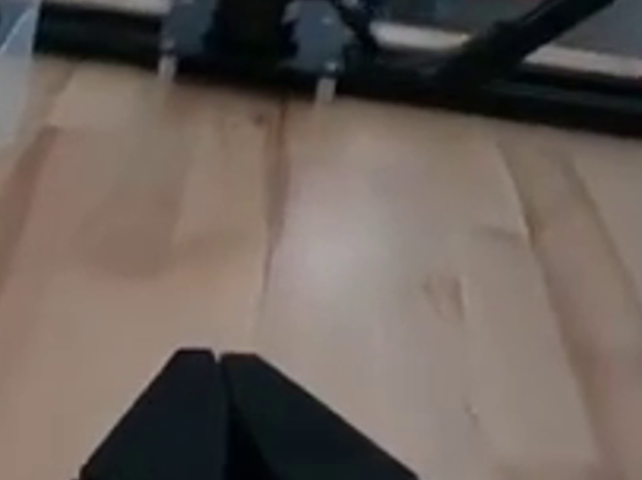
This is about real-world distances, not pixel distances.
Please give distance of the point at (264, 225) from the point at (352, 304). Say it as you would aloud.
seventy-eight millimetres
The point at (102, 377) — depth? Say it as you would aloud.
three hundred ninety-two millimetres
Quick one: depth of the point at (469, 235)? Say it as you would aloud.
five hundred fifty-six millimetres
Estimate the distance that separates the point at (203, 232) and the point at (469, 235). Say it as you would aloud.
one hundred forty-two millimetres
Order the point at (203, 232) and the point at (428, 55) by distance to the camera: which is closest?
the point at (203, 232)
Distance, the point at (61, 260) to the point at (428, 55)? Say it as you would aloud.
three hundred sixty-nine millimetres
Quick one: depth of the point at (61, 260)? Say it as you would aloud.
four hundred sixty millimetres
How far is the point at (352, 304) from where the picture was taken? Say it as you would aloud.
four hundred seventy-three millimetres
